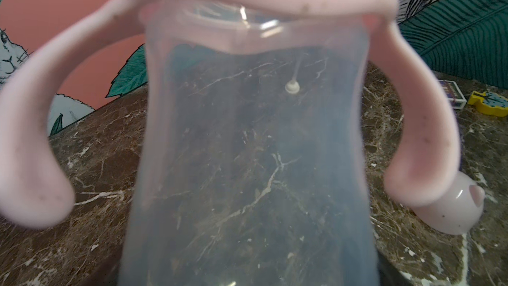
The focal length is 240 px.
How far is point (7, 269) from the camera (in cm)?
28.6
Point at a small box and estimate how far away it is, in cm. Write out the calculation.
Pixel: (454, 92)
Edges: (446, 80), (462, 108)
Size in pixels = sqrt((462 - 446)^2 + (108 - 80)^2) = 32 px
True size: about 5.8 cm
Distance = focal length * true size / size in pixels = 240 * 5.8 / 32 = 43.5 cm
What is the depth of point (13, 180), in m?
0.059
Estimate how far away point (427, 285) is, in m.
0.249
